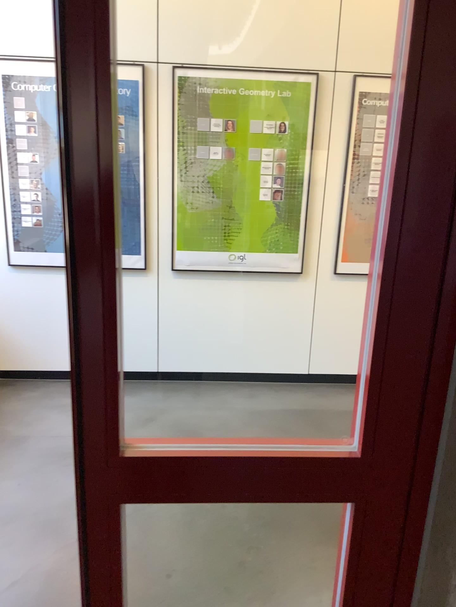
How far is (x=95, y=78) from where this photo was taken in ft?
2.24

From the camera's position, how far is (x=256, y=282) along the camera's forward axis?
11.7 feet

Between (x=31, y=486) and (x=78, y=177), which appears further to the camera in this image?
(x=31, y=486)

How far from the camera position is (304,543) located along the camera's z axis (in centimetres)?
217

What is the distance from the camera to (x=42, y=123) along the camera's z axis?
10.4 ft

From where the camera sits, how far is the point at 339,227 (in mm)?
3484

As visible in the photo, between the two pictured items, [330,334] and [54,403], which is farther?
[330,334]

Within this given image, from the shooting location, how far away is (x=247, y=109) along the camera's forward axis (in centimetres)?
324

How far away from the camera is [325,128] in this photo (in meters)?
3.30

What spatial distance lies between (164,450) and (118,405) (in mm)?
799

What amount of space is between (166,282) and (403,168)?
276 centimetres

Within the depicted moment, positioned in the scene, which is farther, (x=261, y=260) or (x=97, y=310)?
(x=261, y=260)

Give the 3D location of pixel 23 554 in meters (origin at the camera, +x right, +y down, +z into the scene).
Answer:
(-0.82, 1.04, 2.03)

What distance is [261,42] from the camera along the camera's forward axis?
3156mm

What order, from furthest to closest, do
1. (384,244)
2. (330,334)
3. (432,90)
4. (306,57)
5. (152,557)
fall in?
(330,334) → (306,57) → (152,557) → (384,244) → (432,90)

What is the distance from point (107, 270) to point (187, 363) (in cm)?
297

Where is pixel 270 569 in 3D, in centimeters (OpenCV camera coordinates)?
(18, 109, 203)

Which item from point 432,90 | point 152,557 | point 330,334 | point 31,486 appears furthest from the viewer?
point 330,334

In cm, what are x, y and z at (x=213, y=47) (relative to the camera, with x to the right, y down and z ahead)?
(-8, -156, 314)

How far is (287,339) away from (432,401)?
9.34 ft

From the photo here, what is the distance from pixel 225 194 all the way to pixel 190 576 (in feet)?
7.42

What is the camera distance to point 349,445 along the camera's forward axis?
0.90 metres

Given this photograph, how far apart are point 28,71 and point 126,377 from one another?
207 cm
